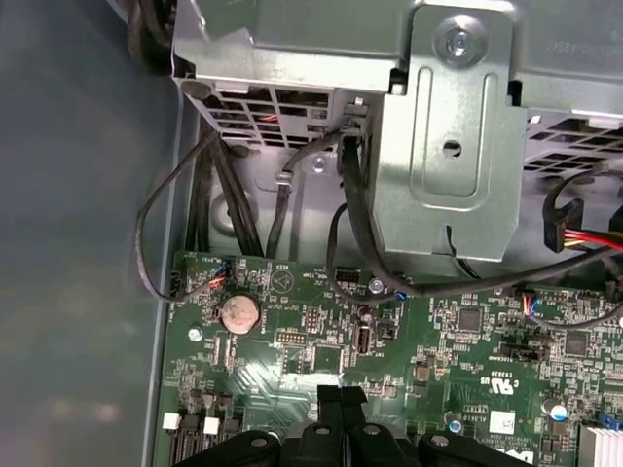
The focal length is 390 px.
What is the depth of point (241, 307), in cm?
20.2
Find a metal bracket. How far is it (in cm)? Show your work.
Location: (451, 156)
Edge pixels: (382, 121), (523, 133)
Size in the image = √((523 - 382)² + (133 - 121)²) = 142 px
Real size ≈ 4.7 cm
Depth = focal length × real size / size in the image = 390 × 4.7 / 142 = 12.9 cm
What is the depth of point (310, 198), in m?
0.224
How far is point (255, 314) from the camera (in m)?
0.201
